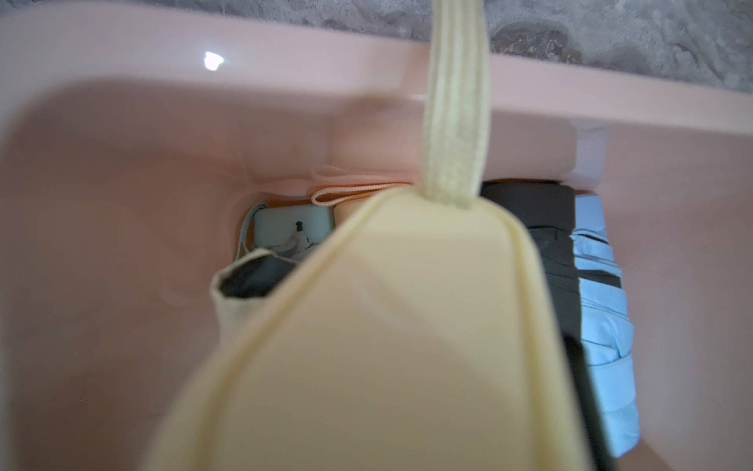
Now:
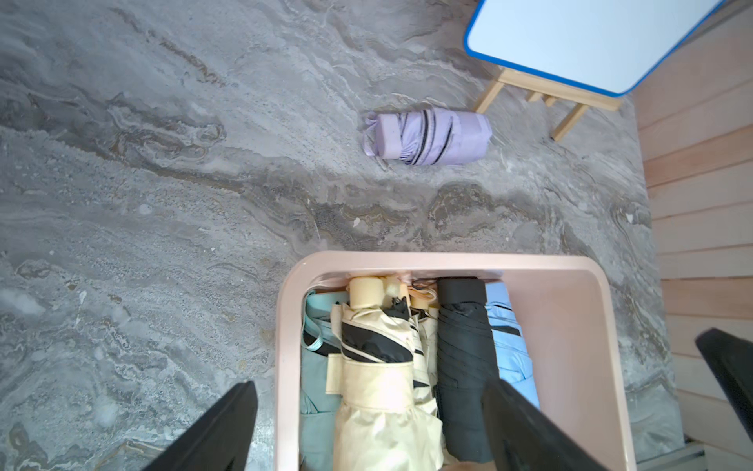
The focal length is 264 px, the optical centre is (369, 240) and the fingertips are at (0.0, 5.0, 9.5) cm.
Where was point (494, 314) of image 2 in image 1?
[581, 252]
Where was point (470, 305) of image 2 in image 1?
[546, 233]
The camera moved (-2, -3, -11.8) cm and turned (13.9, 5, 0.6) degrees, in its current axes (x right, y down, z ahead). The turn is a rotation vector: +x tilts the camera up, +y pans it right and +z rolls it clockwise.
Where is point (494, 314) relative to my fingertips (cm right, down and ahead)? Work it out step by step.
In image 1: (581, 252)
Lens distortion: small
Corrected for the turn = (581, 252) rotated by (-13.9, -5, -0.6) degrees = (553, 313)
Parallax in x = 553 − 494 = 59 px
Pixels from centre = 553 − 369 = 184 px
Depth = (focal length × move right − pixels from centre × move ahead) / parallax = (264 × (-2) − 184 × (-11.8)) / 59 = (-528 − (-2171.2)) / 59 = 1643.2 / 59 = 27.9 cm
Right of the camera ≈ 13.2 cm
Down from the camera ≈ 7.3 cm
From the fingertips = (right, down, depth) − fingertips = (13.2, 7.3, 27.9) − (0.0, 5.0, 9.5) = (13.2, 2.3, 18.4) cm
Is that point where the fingertips would close? no
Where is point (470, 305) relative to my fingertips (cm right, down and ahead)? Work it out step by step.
In image 1: (546, 233)
Lens distortion: small
Corrected for the turn = (546, 233) rotated by (-13.9, -5, -0.6) degrees = (518, 295)
Parallax in x = 518 − 470 = 48 px
Pixels from centre = 518 − 369 = 149 px
Depth = (focal length × move right − pixels from centre × move ahead) / parallax = (264 × (-2) − 149 × (-11.8)) / 48 = (-528 − (-1758.2)) / 48 = 1230.2 / 48 = 25.6 cm
Right of the camera ≈ 9.8 cm
Down from the camera ≈ 5.9 cm
From the fingertips = (right, down, depth) − fingertips = (9.8, 5.9, 25.6) − (0.0, 5.0, 9.5) = (9.8, 0.9, 16.1) cm
Is that point where the fingertips would close? no
